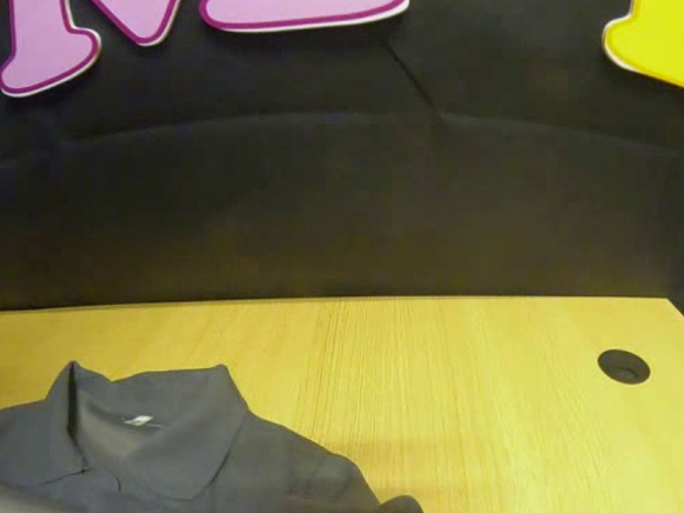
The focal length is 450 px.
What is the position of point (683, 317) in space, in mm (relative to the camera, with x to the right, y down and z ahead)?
(388, 53, 390)

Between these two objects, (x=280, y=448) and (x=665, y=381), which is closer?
(x=280, y=448)

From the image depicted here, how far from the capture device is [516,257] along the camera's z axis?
421 millimetres

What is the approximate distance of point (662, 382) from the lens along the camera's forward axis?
0.983 ft

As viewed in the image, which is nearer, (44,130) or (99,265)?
(44,130)

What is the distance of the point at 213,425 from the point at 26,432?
16.8 cm

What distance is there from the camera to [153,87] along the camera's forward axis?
32.6 centimetres

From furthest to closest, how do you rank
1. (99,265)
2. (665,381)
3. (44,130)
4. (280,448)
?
(99,265), (44,130), (665,381), (280,448)

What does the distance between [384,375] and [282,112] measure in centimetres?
26.1

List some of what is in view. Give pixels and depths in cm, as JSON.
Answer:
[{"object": "table", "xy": [572, 472], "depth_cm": 23.2}, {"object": "garment", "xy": [160, 457], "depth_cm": 24.9}]

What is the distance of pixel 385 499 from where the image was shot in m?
0.233

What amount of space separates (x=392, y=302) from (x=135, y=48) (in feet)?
1.227

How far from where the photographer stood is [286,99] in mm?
338

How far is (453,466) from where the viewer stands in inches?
9.93

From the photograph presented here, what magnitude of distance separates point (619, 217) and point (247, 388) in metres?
0.398

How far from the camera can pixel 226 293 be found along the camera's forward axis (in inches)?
19.09

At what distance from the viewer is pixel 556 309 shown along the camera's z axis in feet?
1.395

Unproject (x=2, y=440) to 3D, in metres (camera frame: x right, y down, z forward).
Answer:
(-0.281, 0.152, 0.253)
